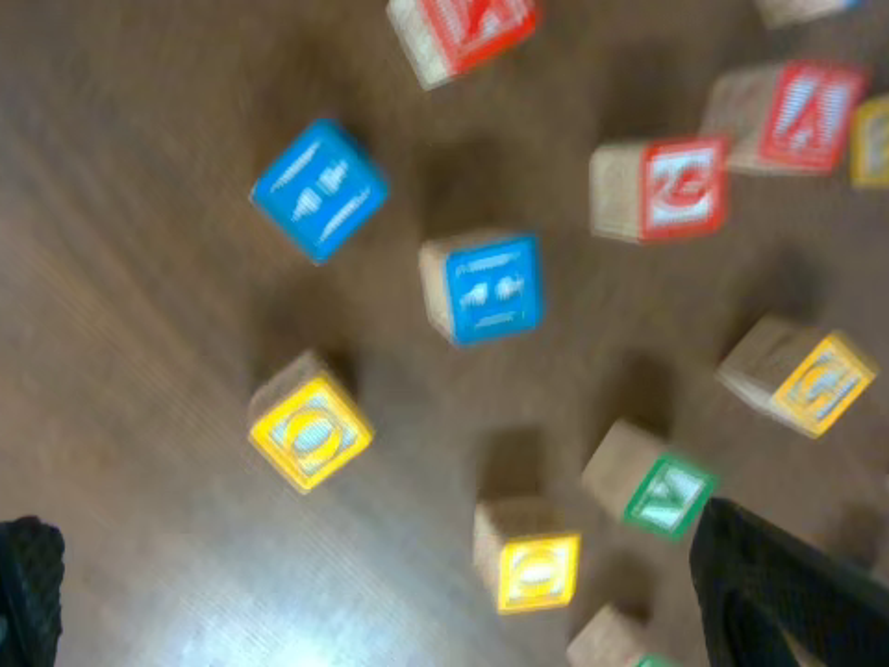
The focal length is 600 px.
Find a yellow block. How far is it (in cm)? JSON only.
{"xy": [832, 377], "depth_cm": 22.3}
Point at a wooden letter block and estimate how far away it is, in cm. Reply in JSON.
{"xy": [525, 556], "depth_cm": 22.6}
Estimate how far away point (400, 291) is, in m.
0.223
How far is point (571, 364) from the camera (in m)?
0.241
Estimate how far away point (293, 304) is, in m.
0.218
